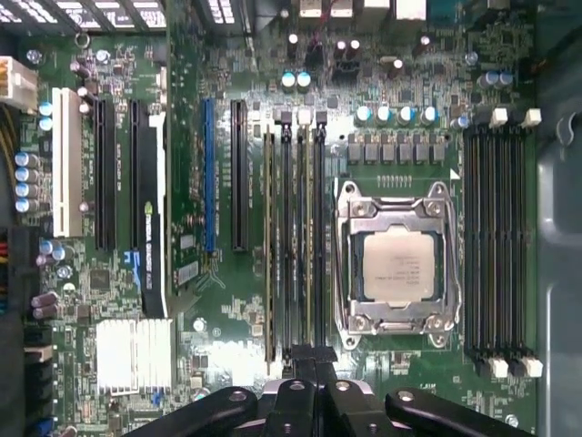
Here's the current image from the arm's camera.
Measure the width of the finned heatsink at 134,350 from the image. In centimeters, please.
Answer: 4.4 centimeters
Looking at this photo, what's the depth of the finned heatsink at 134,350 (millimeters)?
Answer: 211 millimeters
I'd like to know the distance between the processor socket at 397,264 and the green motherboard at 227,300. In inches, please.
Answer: 4.2 inches
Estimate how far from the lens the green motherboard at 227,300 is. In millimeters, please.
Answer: 222 millimeters
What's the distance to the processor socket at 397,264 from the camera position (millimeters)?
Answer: 216 millimeters
